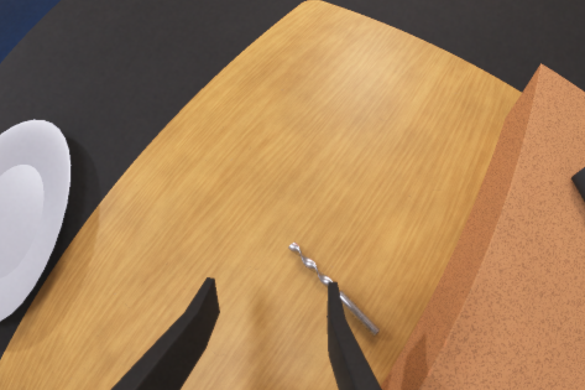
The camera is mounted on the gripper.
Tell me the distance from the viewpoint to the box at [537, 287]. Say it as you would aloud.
Thirteen centimetres
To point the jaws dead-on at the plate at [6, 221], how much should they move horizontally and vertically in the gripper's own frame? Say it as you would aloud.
Twenty-seven centimetres left, then zero centimetres up
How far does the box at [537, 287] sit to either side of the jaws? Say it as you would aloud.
Thirteen centimetres right
